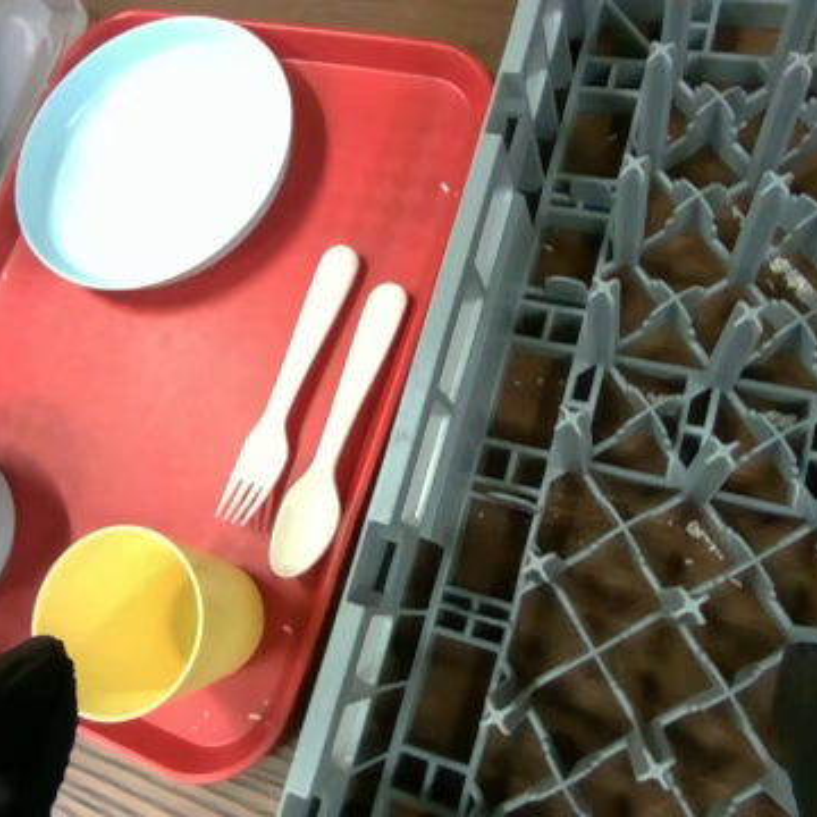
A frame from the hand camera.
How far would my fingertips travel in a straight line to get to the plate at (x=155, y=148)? 44.2cm
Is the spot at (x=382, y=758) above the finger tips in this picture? no
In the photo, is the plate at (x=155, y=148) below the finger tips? no
